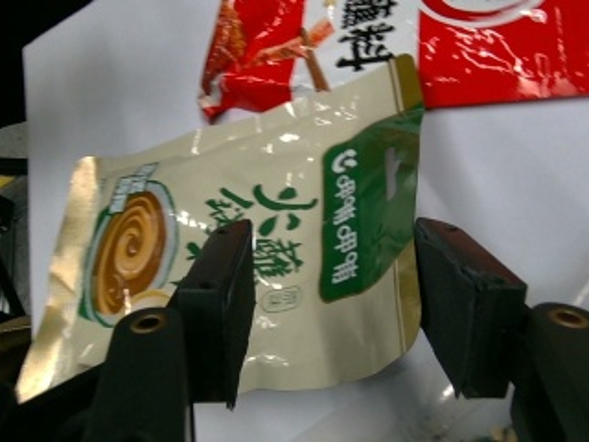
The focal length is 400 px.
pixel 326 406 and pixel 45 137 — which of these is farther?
pixel 45 137

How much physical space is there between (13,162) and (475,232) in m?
1.372

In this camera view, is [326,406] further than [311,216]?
No

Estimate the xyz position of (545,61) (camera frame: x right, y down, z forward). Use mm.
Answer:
(99, -63, 156)

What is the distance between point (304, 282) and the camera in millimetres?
148

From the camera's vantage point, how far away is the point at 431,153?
0.163 m

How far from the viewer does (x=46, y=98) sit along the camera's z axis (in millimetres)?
282

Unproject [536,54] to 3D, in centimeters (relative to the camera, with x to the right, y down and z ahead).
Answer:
(9.7, -6.7, 15.8)

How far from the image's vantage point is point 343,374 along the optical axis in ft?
0.393

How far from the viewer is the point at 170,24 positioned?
0.265 m

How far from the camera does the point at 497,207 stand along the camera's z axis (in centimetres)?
14.5

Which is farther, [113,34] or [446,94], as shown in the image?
[113,34]

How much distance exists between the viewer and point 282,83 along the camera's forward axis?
0.192m

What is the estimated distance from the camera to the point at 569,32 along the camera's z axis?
0.156 meters

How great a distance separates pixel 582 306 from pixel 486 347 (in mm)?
70

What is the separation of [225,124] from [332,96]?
0.059 m

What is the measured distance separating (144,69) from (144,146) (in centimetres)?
6.5
